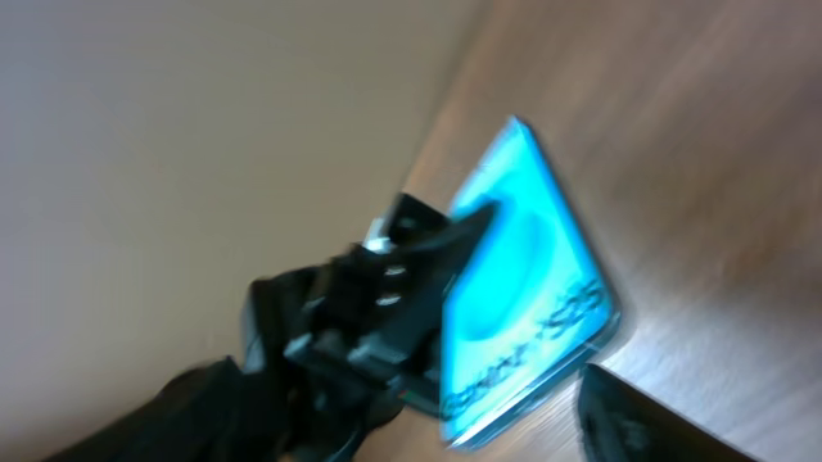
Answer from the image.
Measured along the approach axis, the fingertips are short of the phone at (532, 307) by 2.1 inches.
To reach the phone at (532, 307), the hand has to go right.
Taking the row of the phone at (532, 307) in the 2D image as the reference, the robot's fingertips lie below it.
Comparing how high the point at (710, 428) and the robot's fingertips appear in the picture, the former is lower.
